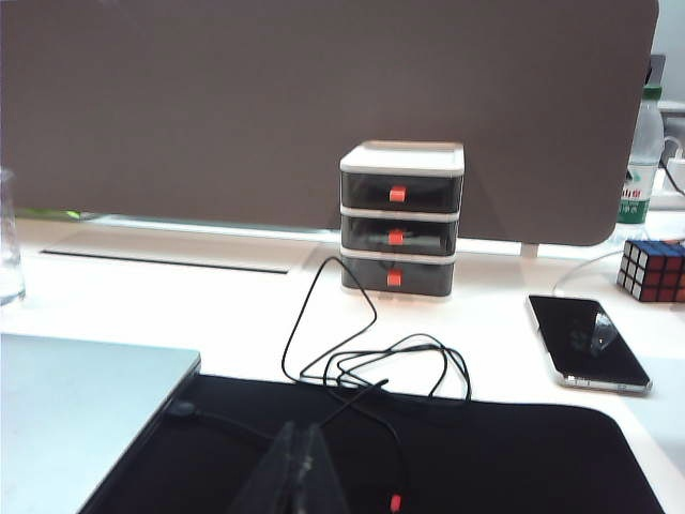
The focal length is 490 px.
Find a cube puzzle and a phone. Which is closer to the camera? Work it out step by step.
Cube puzzle: pixel (653, 271), depth: about 55.4 cm
Phone: pixel (588, 338), depth: about 47.2 cm
Compare the depths: 47.2 < 55.4
Closer to the camera: phone
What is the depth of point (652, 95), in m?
0.69
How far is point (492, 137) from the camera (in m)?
0.64
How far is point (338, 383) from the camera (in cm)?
41.2
